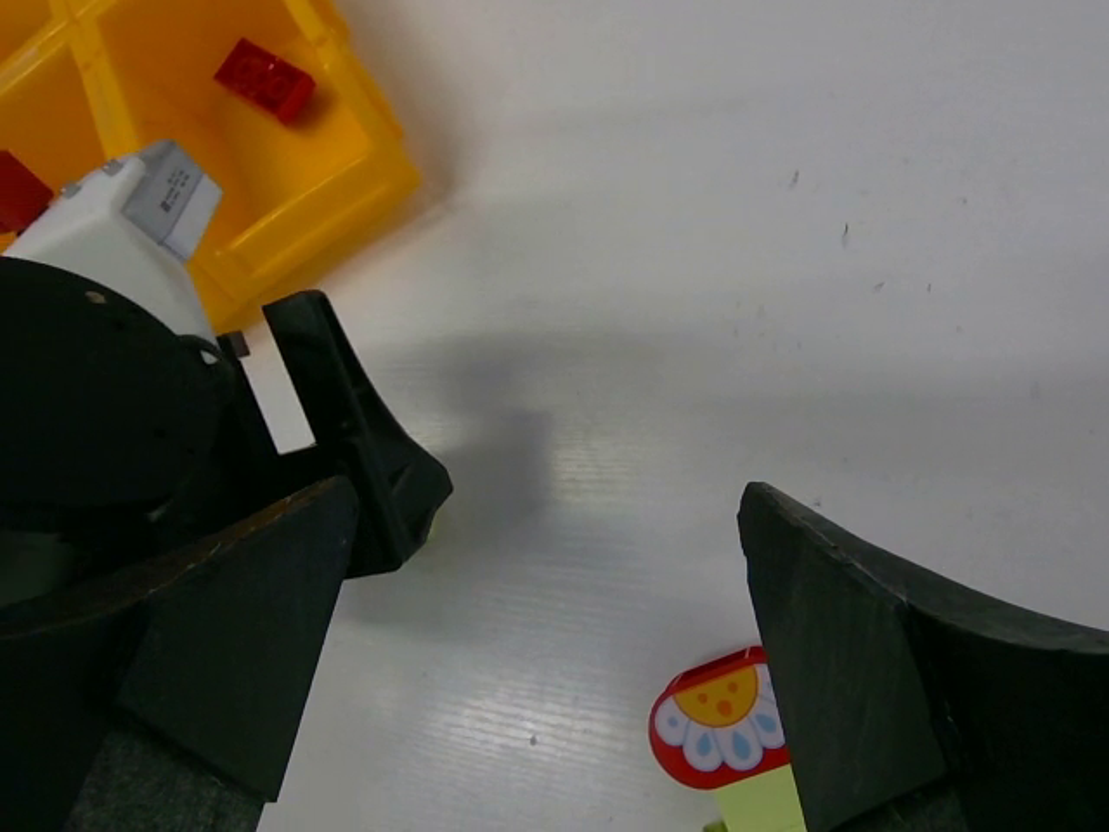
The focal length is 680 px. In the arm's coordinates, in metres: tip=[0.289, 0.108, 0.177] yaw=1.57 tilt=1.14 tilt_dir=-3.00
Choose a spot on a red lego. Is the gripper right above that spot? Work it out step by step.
Red lego: pixel (252, 70)
Spot straight below the gripper: (675, 541)
Offset right in the picture ≈ -0.231 m
Offset up in the picture ≈ 0.275 m
Picture right, in the arm's axes = (cos(yaw), sin(yaw)) = (cos(1.57), sin(1.57)) = (0.001, 1.000)
Picture up, in the arm's axes = (-sin(yaw), cos(yaw)) = (-1.000, 0.001)
Move = offset right × picture right + offset up × picture up = -0.231 × (0.001, 1.000) + 0.275 × (-1.000, 0.001) = (-0.275, -0.231) m
New position = tip + move = (0.289, 0.108) + (-0.275, -0.231) = (0.014, -0.123) m
Length of the move = √((-0.275)² + (-0.231)²) = 0.359 m
Lined up (within 0.02 m)? 0.359 ≥ 0.02, so no
